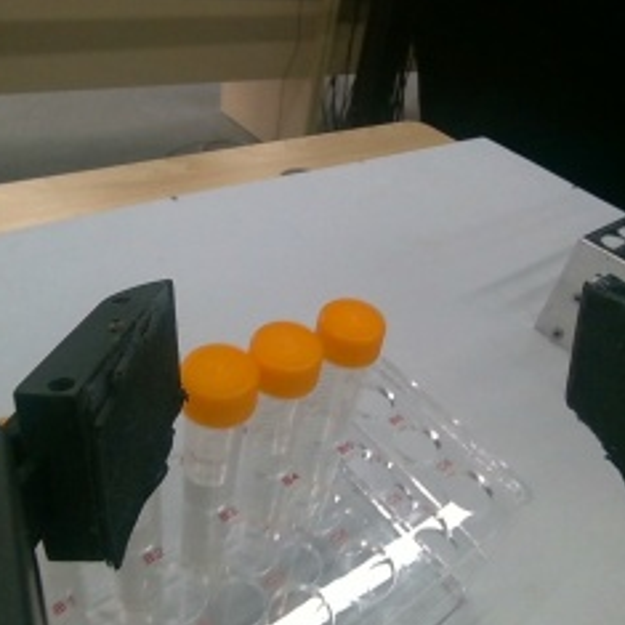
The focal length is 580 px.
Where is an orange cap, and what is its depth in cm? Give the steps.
Position in the image: (285, 352)
Opposite edges: (287, 323), (287, 397)
Apparent size = 397 - 323 = 74 px
Physical size: about 2.1 cm
Distance from the camera = focal length * physical size / apparent size = 580 * 2.1 / 74 = 16.5 cm
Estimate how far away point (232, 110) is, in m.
2.380
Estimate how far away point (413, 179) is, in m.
0.556
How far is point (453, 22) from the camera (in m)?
1.424
